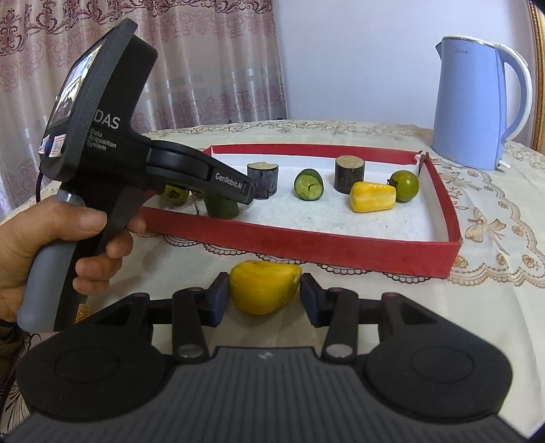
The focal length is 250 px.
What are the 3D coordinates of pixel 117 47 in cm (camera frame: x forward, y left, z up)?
(8.2, 6.7, 7.7)

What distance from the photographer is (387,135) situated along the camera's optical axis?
0.477 metres

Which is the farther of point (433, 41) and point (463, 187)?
point (433, 41)

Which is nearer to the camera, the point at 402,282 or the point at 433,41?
the point at 402,282

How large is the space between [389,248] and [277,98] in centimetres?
134.7

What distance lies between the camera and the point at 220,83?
1.057 m

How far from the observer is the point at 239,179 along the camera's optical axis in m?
0.174

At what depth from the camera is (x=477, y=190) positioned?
0.259m

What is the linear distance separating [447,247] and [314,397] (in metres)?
0.153

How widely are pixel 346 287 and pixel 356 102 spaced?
3.738ft

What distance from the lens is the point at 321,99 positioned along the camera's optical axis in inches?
46.72

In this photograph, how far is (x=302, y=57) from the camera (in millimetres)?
1119

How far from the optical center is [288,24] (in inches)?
41.41

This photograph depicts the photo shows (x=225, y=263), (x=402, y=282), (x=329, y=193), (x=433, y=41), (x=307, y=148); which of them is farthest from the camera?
(x=433, y=41)

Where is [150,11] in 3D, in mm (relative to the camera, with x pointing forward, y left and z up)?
(724, 481, 859)

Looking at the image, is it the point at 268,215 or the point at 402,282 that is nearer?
the point at 402,282

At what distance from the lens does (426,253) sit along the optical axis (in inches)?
5.85

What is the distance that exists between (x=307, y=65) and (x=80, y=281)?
4.383 ft

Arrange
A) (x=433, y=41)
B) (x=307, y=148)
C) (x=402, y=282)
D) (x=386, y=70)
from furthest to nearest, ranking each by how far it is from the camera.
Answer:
(x=386, y=70)
(x=433, y=41)
(x=307, y=148)
(x=402, y=282)

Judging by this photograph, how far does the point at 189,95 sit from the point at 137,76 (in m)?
1.008

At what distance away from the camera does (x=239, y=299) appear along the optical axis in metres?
0.132

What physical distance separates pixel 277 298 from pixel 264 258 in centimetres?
7.7

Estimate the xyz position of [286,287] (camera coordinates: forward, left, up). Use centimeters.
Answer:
(13.2, -1.2, -3.8)
